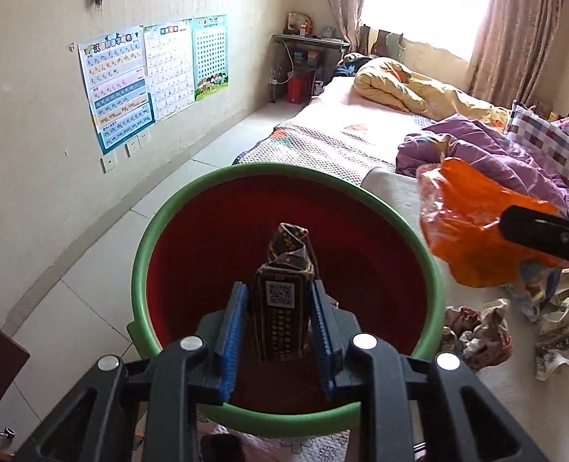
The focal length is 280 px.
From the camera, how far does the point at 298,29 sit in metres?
2.366

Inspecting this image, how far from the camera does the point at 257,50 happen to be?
6.889ft

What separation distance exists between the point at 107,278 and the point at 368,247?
127.2 centimetres

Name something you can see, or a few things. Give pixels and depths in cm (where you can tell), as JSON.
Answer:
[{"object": "bed", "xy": [349, 129], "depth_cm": 126.3}, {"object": "orange bag", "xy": [468, 229]}, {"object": "small brown carton", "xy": [281, 311], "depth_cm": 11.5}]

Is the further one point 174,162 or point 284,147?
point 174,162

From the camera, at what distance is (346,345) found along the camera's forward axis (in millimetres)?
81

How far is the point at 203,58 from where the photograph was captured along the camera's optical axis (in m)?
1.549

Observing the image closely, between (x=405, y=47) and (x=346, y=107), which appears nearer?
(x=346, y=107)

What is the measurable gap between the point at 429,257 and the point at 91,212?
4.908ft

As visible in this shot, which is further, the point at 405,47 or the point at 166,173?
the point at 405,47

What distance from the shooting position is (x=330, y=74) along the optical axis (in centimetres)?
252.7

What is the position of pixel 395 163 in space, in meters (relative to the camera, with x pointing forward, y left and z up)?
(1.091, -0.471, 0.283)

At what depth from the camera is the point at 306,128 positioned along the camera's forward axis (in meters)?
1.189

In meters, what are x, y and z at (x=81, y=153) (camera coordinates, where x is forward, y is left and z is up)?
(1.021, 0.948, 0.350)

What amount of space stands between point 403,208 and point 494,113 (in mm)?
1860

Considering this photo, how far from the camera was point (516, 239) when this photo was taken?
0.331 ft

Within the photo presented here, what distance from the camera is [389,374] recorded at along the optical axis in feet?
0.209

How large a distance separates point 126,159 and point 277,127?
0.846 m
